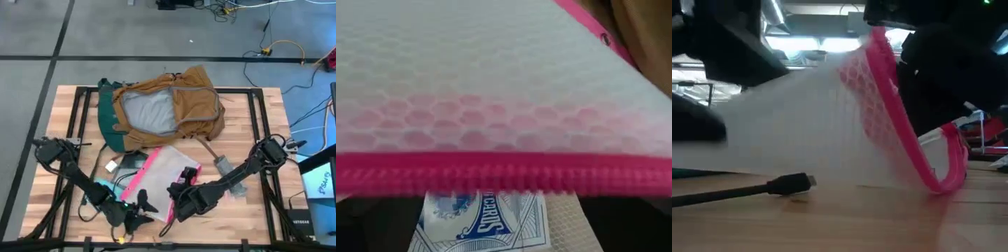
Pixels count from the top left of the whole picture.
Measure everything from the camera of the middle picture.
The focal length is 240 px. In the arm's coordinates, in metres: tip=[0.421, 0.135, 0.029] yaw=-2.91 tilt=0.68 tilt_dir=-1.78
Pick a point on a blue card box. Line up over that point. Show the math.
Blue card box: pixel (481, 222)
Spot straight below the gripper: (472, 175)
Gap right in the picture ≈ 0.007 m
Gap up in the picture ≈ -0.028 m
Picture right, in the arm's axes = (cos(yaw), sin(yaw)) = (cos(-2.91), sin(-2.91)) = (-0.973, -0.230)
Picture up, in the arm's axes = (-sin(yaw), cos(yaw)) = (0.230, -0.973)
Move = gap right · picture right + gap up · picture up = 0.007 · (-0.973, -0.230) + (-0.028) · (0.230, -0.973) = (-0.013, 0.026) m
Target = tip + move = (0.421, 0.135) + (-0.013, 0.026) = (0.408, 0.161) m
Distance to move = √((-0.013)² + 0.026²) = 0.029 m
Lined up before the move (within 0.02 m)? 0.029 ≥ 0.02, so no
